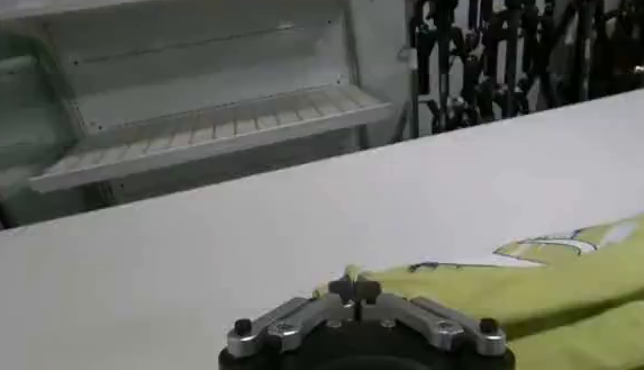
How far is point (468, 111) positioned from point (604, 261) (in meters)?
0.90

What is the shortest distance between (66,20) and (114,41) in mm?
123

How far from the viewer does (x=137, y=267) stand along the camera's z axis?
363 millimetres

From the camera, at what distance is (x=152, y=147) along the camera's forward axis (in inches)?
38.27

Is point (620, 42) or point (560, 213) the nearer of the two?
point (560, 213)

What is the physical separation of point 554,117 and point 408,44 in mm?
390

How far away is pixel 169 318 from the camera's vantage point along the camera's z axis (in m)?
0.29

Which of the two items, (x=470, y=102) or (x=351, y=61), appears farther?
(x=351, y=61)

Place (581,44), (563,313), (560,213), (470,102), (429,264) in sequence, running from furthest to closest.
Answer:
1. (581,44)
2. (470,102)
3. (560,213)
4. (429,264)
5. (563,313)

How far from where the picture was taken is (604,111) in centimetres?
55.7

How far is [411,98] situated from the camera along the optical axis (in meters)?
0.89

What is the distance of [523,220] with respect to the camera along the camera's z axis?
1.099ft

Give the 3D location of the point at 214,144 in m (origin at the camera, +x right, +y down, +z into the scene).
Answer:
(-0.268, -0.100, 0.935)

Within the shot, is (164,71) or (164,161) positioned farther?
(164,71)

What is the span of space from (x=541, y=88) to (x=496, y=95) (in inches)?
10.04

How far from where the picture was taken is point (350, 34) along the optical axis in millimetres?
1231

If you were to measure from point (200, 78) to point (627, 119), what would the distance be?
1109 mm

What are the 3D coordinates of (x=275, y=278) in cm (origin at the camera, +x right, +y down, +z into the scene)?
(-3.9, 8.0, 31.6)

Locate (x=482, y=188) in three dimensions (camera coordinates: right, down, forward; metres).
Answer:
(0.175, 0.004, 0.400)

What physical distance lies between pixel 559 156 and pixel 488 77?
2.767 ft

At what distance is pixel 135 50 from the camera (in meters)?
1.14

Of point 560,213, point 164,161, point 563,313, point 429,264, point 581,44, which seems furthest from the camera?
point 581,44

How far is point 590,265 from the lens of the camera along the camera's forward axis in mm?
257
